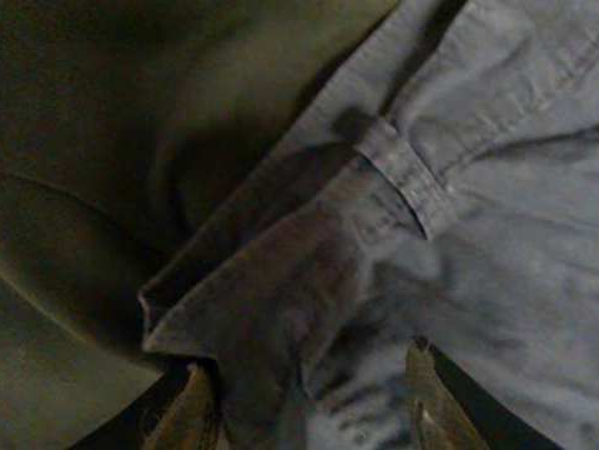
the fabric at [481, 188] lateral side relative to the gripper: right
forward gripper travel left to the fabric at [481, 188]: 4.1 centimeters
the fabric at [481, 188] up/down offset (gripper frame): up 3.1 centimeters
